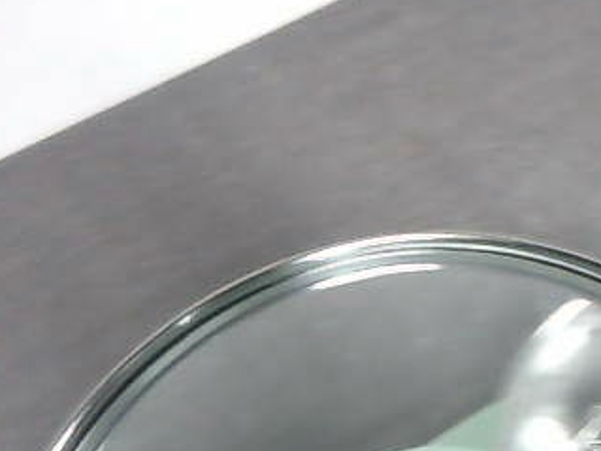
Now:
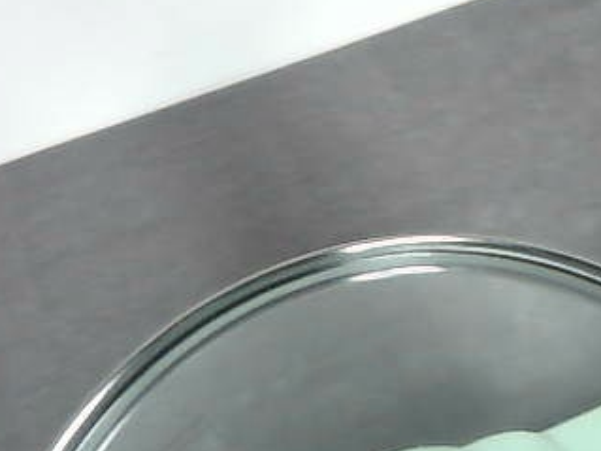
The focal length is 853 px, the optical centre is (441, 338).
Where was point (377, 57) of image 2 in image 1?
[175, 103]
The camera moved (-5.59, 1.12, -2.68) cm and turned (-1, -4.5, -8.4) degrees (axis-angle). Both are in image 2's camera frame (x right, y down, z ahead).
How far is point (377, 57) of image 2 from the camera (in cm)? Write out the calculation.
Match in image 1: (175, 103)
Lens distortion: small
With the camera's turn undone = (175, 103) rotated by (1, 4.5, 8.4) degrees = (283, 61)
Shift in x = 283 - 377 = -94 px
Pixels from centre = 283 - 441 = -158 px
Depth = (focal length * move right - pixels from centre * move ahead) / shift = (853 * (-5.59) - (-158) * (-2.68)) / (-94) = (-4768.27 - 423.44) / (-94) = -5191.71 / (-94) = 55.2 cm
